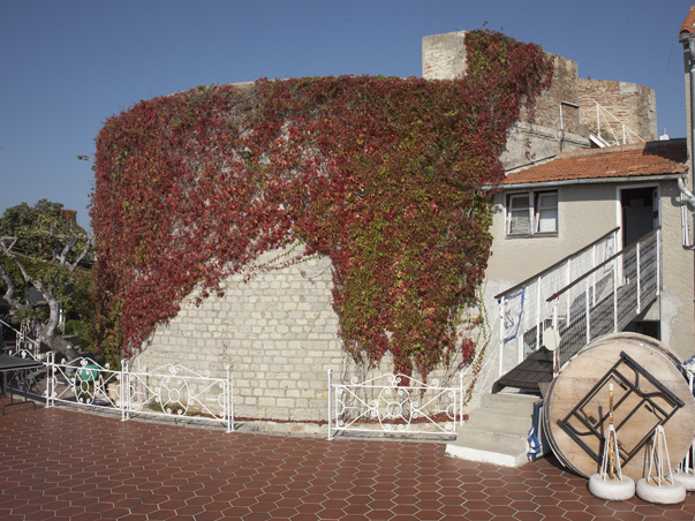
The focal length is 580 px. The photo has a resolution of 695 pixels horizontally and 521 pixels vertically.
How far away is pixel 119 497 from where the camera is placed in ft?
21.2

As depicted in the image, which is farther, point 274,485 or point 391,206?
point 391,206

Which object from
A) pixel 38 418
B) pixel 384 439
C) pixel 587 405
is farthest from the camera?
pixel 38 418

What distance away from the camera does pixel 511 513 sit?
5713 millimetres

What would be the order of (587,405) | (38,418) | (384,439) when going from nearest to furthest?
(587,405)
(384,439)
(38,418)

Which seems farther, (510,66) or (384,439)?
(510,66)

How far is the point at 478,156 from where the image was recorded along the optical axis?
11.4 meters

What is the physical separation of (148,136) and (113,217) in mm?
2064

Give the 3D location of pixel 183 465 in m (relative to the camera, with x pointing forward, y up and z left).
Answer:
(7.58, -2.65, 2.11)

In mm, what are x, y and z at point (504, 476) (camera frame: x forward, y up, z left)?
(6752, -2553, -1856)

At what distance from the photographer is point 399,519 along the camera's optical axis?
223 inches

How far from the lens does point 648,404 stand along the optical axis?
241 inches

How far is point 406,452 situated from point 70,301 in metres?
12.4

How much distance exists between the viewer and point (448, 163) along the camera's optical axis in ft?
36.5

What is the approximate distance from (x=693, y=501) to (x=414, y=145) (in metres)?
7.37

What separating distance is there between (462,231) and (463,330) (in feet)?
6.40

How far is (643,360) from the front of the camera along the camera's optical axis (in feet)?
20.5

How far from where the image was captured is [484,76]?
11755 millimetres

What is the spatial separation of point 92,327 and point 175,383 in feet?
11.1

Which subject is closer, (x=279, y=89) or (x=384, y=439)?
(x=384, y=439)

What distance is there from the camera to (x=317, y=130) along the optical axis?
1116 centimetres

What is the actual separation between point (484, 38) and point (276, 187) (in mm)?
5325

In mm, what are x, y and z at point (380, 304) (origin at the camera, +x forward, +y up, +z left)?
(10844, -833, -636)
